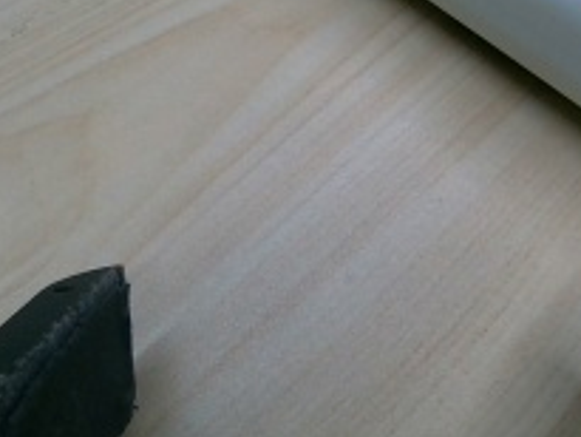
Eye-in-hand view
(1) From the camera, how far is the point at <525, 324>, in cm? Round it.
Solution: 11
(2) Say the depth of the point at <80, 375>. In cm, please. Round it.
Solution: 7
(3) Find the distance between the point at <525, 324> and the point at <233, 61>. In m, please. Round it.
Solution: 0.09
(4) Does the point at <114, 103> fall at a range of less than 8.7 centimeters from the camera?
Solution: Nope
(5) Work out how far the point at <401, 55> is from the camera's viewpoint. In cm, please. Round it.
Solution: 14
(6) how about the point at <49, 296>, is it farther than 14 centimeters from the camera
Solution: Nope
